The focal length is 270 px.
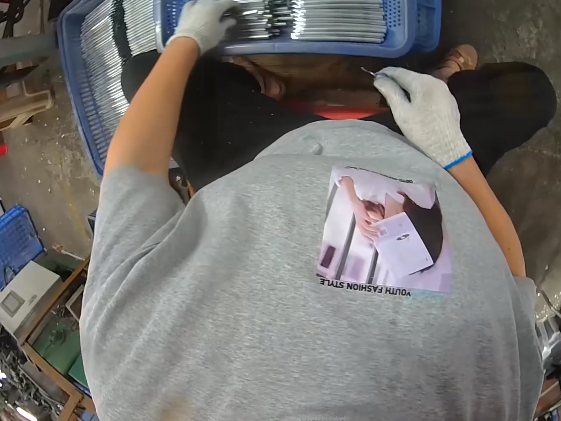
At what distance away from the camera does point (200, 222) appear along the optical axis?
212mm

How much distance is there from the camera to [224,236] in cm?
17.7

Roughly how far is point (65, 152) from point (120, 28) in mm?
835

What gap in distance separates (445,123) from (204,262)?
0.256 meters

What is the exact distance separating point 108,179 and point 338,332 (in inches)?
9.98

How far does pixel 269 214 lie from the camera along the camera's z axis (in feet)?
0.629

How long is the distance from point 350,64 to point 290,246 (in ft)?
2.252

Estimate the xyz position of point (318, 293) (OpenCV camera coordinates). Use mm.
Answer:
(24, 54, 164)

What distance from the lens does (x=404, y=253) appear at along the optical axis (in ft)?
0.538

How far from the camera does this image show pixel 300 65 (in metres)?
0.681

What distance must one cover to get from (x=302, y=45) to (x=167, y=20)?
256 millimetres

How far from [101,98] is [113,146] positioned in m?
0.625

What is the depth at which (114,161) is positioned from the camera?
0.822 feet

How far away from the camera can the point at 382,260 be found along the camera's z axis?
0.550ft

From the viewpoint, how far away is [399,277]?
161mm

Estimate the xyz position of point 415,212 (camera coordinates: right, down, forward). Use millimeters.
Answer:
(98, 3, 175)

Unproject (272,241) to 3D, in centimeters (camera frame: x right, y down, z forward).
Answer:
(-0.5, 2.1, 18.2)

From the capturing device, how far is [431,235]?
0.164 metres
